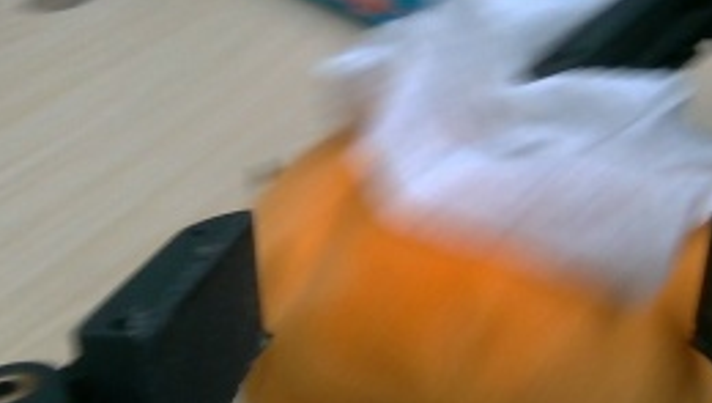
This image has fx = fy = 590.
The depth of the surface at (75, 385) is 6.7 cm.
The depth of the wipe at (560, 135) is 10.7 cm.
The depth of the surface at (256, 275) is 9.5 cm.
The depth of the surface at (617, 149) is 10.4 cm.
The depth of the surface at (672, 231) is 8.9 cm.
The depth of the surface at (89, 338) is 6.6 cm.
